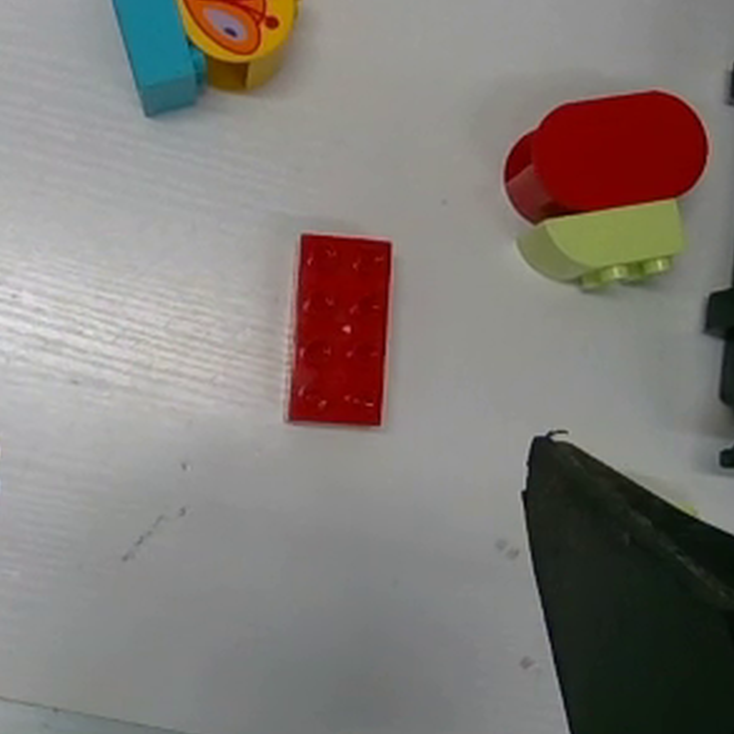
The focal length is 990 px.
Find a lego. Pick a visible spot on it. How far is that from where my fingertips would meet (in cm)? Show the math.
Where the fingertips would meet: pixel (252, 455), depth: about 14.9 cm
Lego: pixel (346, 274), depth: about 33.2 cm
Ahead = object depth - fingertip depth = 33.2 - 14.9 = 18.3 cm
Right of the fingertips: about 2.4 cm
Down from the fingertips: about -4.0 cm
Total distance = sqrt(ahead^2 + right^2 + down^2) = sqrt(18.3^2 + 2.4^2 + (-4.0)^2) = 18.9 cm
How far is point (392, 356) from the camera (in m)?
0.351
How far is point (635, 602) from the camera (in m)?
0.101
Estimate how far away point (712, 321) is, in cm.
35.4
